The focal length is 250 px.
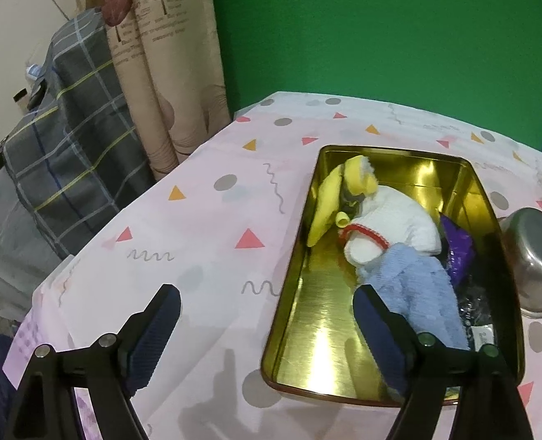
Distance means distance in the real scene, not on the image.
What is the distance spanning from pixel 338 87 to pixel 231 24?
30.6 cm

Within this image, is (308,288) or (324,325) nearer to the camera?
(324,325)

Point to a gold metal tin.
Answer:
(301, 281)

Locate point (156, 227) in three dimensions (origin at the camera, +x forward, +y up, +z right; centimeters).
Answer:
(28.6, -0.9, -13.8)

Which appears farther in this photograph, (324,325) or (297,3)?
(297,3)

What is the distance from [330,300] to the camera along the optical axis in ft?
0.632

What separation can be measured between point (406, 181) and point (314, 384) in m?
0.230

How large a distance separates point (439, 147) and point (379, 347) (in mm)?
347

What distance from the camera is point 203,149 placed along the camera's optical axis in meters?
0.398

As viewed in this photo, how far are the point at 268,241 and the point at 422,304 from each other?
0.498 ft

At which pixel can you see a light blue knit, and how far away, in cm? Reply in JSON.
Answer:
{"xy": [421, 290], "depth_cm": 13.9}

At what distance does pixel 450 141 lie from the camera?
1.025ft

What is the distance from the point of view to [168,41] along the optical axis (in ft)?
1.062

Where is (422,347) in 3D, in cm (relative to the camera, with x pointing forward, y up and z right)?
(6.5, -4.2, 5.0)

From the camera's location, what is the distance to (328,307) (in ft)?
0.621

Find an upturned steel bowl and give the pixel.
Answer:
[536, 261]

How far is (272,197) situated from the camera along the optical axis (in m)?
0.286

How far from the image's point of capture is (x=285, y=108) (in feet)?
1.507

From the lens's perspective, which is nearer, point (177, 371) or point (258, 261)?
point (177, 371)

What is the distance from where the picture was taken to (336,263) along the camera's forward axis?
21.5 centimetres
